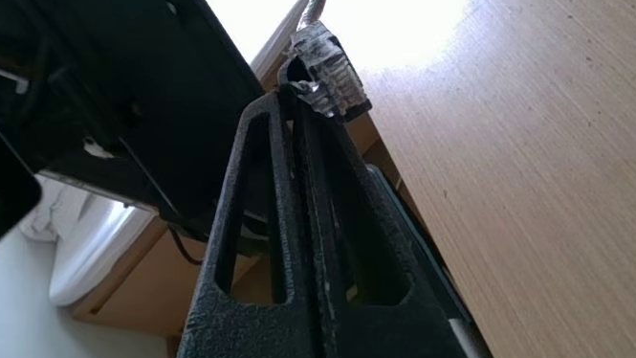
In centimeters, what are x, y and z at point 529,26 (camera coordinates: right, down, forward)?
(15.1, -11.2, 46.6)

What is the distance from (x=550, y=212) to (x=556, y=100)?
78 mm

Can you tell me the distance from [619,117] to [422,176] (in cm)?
15.5

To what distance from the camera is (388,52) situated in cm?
58.8

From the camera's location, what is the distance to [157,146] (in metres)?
0.207

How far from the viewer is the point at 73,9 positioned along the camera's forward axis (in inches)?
7.39

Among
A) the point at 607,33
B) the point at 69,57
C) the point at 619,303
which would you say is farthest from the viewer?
the point at 607,33

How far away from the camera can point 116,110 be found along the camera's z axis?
201 millimetres

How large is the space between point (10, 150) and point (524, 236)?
1.046 feet

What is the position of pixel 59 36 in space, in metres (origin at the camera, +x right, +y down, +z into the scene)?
(-0.084, -0.046, 0.188)

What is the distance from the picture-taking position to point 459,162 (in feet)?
1.584

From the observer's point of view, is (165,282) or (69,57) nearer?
(69,57)

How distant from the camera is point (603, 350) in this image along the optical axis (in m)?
0.363

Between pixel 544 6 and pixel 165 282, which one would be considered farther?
pixel 165 282

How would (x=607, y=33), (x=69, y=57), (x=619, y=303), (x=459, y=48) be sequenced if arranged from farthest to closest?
(x=459, y=48) > (x=607, y=33) > (x=619, y=303) > (x=69, y=57)

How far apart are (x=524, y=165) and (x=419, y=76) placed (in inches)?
5.67

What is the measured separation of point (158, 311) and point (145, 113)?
1.647 meters

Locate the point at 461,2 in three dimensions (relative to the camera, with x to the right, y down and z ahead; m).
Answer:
(0.118, -0.149, 0.529)

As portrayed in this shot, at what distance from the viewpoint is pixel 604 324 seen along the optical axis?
1.204ft

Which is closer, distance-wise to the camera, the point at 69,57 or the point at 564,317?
the point at 69,57

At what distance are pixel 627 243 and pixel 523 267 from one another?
6.6cm

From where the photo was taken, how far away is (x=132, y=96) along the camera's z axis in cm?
20.1

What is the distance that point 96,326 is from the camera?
1692 mm
